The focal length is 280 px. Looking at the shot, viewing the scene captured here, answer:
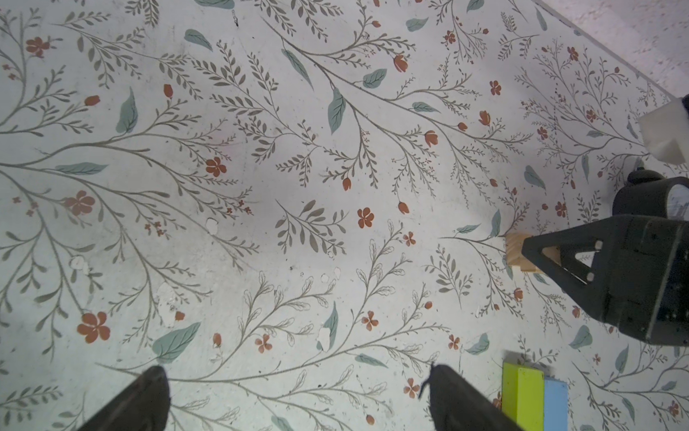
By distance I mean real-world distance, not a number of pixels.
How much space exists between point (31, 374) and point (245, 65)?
245 mm

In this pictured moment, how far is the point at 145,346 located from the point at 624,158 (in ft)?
1.794

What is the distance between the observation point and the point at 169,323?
0.171 m

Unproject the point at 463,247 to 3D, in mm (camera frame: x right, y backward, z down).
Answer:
(109, -282, 29)

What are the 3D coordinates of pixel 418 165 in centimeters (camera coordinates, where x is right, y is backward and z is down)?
(6.6, -27.6, -4.4)

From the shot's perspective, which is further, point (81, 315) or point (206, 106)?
point (206, 106)

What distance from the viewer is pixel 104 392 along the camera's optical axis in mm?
150

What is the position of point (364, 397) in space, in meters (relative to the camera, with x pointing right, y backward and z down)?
(0.014, -0.219, 0.134)

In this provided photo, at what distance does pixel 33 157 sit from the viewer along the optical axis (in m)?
0.153

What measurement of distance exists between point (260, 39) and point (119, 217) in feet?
0.572

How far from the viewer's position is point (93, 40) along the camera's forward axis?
179 mm

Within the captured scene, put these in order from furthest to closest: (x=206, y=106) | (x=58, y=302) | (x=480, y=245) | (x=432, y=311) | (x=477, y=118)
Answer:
(x=477, y=118)
(x=480, y=245)
(x=432, y=311)
(x=206, y=106)
(x=58, y=302)

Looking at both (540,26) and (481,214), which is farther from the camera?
(540,26)

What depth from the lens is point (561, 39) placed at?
39.5 centimetres

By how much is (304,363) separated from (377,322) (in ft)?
0.219

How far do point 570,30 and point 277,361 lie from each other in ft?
1.650

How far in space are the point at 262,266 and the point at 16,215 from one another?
0.158m

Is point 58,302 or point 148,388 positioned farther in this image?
point 58,302

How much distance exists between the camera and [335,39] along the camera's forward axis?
26.2cm

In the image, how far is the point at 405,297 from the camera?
24.8 cm

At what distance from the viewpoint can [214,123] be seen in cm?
20.5

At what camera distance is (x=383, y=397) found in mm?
225

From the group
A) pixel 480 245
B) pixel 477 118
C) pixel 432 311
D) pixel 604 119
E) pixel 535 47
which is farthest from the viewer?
pixel 604 119
